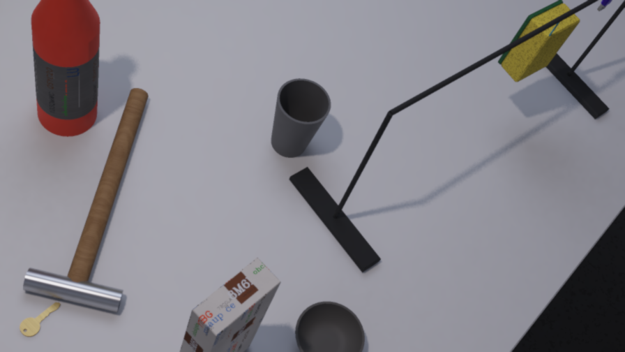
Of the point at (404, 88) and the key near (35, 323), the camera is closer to the key near (35, 323).
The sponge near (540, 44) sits 113.3 cm from the camera.
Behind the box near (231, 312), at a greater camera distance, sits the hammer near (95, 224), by 20.0 cm.
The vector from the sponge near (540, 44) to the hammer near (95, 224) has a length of 60.2 cm.
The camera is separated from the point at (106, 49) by 122.5 cm.
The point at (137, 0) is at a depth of 128.0 cm.
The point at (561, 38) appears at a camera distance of 116.0 cm.
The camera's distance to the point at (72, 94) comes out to 106.6 cm.
